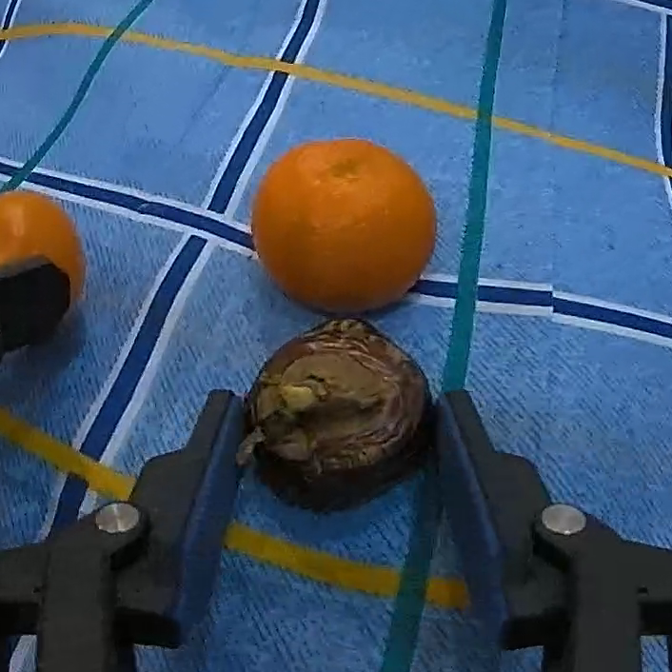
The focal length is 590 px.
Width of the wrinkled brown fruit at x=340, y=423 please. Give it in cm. Close to 3.7 centimeters.
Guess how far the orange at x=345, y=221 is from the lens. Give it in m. Somewhere near 0.133 meters.
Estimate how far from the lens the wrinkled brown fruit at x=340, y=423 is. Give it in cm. Around 11.0 centimeters.
